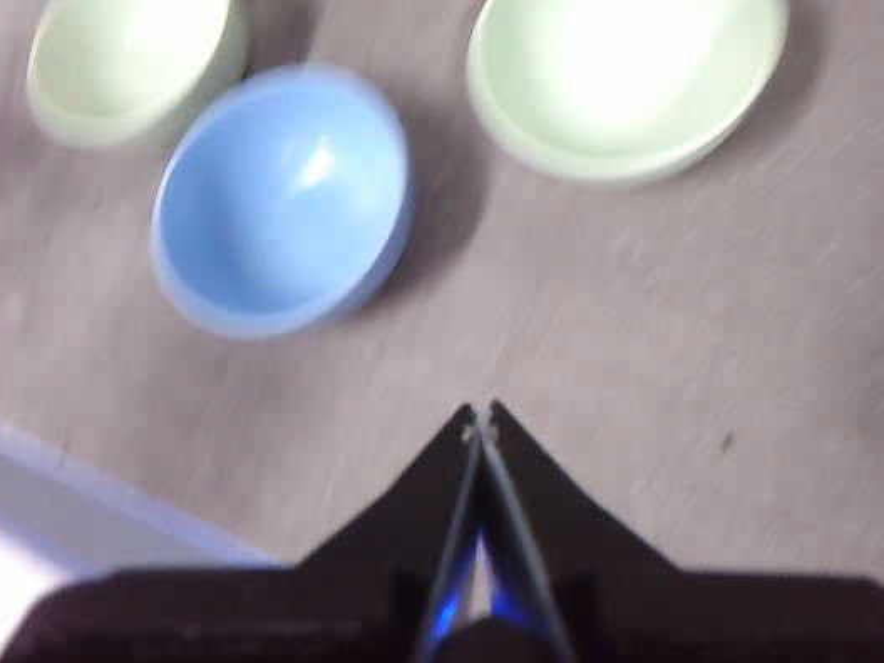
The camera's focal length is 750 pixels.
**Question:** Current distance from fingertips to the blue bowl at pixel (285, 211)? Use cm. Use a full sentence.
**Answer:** The gap between the jaw tips and the blue bowl at pixel (285, 211) is about 31.9 cm.

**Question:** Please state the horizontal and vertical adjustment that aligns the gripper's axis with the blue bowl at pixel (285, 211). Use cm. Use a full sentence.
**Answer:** The alignment correction needed for the blue bowl at pixel (285, 211) in the gripper frame is 11.0 cm left and 4.7 cm down.

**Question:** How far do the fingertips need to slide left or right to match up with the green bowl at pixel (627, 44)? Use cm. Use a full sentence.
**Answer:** In the left-right direction, the green bowl at pixel (627, 44) is displaced from the claw by 7.5 cm right.

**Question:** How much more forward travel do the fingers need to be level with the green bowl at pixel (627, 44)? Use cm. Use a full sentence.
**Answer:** The approach depth from the fingertips to the green bowl at pixel (627, 44) is about 29.0 cm.

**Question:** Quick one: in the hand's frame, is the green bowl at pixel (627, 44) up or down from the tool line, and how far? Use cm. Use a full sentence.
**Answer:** The vertical component of the green bowl at pixel (627, 44)'s offset from the gripper axis, in the wrist image, is 4.3 cm up.

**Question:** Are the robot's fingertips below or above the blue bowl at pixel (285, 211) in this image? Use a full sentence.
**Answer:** In the image, the robot's fingertips are below the blue bowl at pixel (285, 211).

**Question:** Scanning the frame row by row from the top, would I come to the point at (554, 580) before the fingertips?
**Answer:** No.

